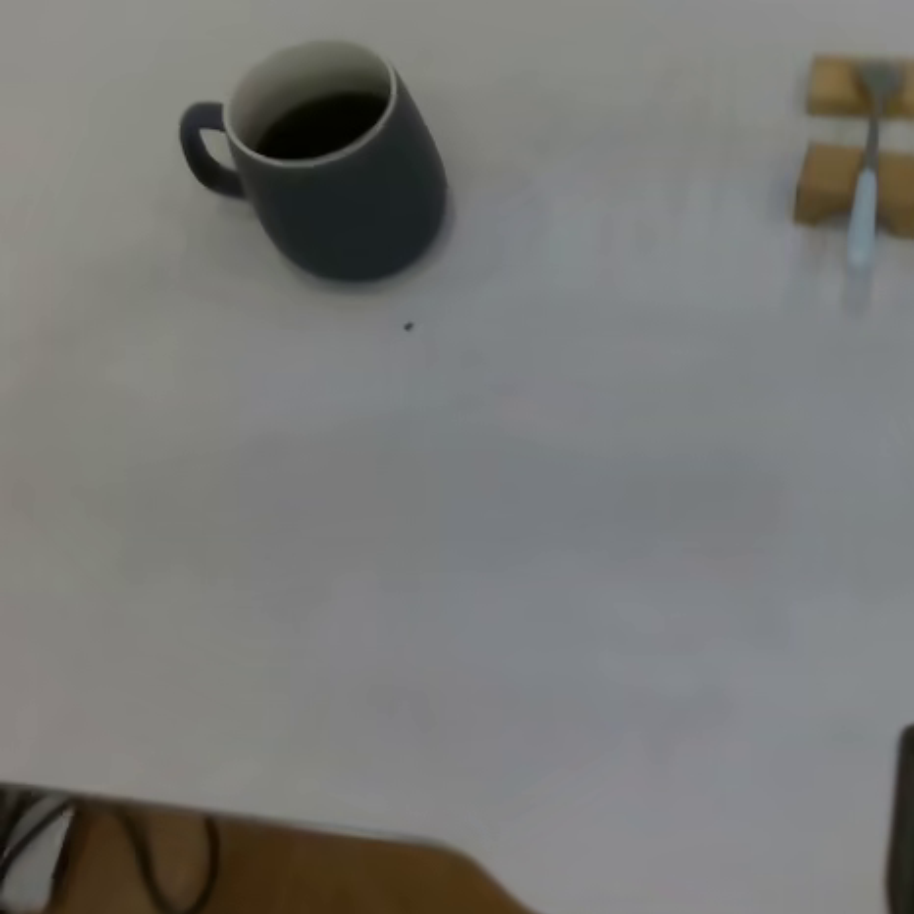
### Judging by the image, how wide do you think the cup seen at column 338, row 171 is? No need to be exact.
around 9 cm

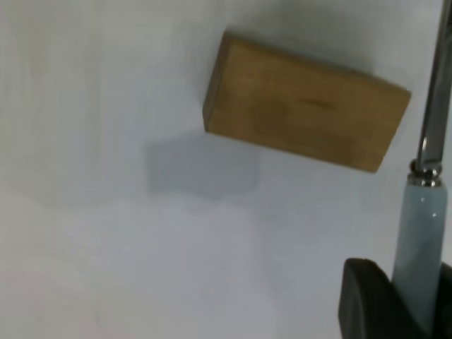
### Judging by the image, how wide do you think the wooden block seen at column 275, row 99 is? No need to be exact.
around 3 cm

